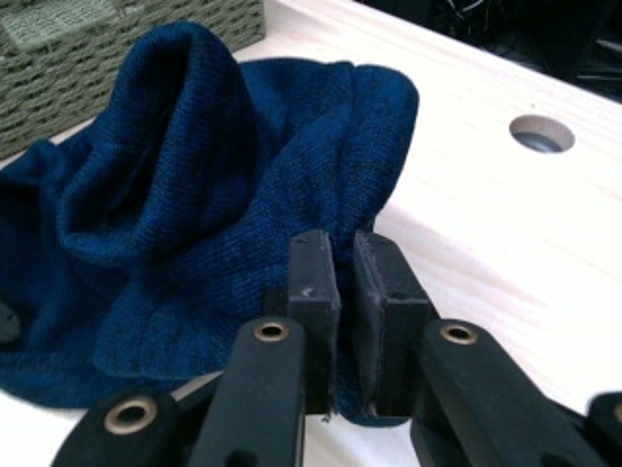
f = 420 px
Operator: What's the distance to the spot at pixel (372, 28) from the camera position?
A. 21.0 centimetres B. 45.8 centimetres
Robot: B. 45.8 centimetres
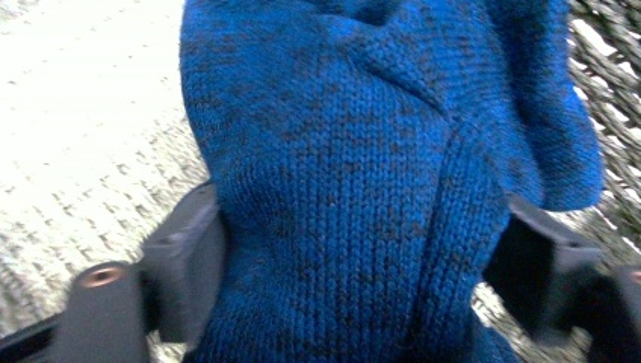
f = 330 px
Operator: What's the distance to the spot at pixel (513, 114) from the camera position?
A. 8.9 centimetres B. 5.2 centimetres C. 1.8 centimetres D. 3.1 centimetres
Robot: A. 8.9 centimetres
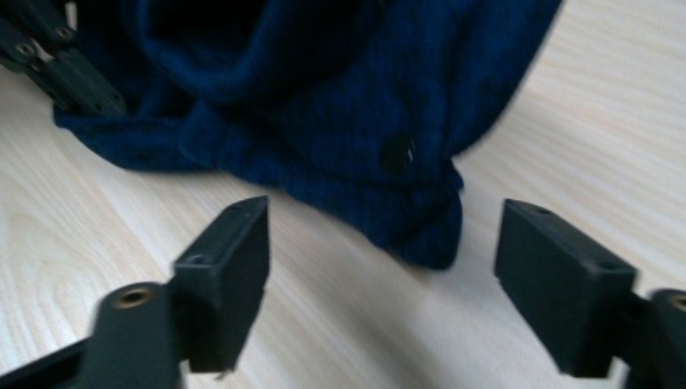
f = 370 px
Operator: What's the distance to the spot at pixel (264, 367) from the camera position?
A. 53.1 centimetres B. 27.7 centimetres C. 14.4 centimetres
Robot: C. 14.4 centimetres
